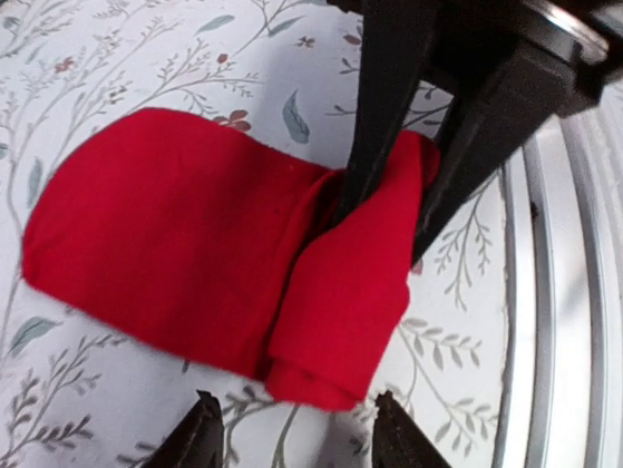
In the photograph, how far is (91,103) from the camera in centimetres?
16.0

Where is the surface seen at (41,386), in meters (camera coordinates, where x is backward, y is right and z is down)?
(-0.104, -0.095, 0.055)

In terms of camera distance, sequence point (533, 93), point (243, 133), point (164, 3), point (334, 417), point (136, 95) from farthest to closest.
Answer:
point (164, 3)
point (136, 95)
point (243, 133)
point (334, 417)
point (533, 93)

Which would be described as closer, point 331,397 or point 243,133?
point 331,397

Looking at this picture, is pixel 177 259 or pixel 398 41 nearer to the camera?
pixel 398 41

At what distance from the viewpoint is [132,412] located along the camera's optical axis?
0.104 meters

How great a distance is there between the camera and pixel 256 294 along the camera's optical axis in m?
0.118

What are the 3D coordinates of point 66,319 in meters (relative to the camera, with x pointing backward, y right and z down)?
(-0.115, -0.088, 0.032)

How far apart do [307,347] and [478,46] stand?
94mm

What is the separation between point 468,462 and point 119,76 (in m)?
0.228

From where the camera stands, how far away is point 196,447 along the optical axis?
71 mm

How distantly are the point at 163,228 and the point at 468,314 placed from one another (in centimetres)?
11.2

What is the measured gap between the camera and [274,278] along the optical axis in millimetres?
120

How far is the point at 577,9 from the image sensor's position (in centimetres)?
7.5

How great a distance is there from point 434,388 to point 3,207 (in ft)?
0.625

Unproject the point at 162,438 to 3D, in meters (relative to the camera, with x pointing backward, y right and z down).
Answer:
(-0.102, -0.046, 0.065)

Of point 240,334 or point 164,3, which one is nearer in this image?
point 240,334

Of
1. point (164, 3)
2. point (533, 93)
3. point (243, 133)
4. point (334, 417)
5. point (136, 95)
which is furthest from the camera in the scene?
point (164, 3)

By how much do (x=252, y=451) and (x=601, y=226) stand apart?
0.173 meters

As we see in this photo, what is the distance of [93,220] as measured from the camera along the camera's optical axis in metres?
0.123

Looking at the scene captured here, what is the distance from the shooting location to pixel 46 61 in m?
0.176

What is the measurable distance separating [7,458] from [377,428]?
0.428 ft

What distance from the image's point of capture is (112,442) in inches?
3.90
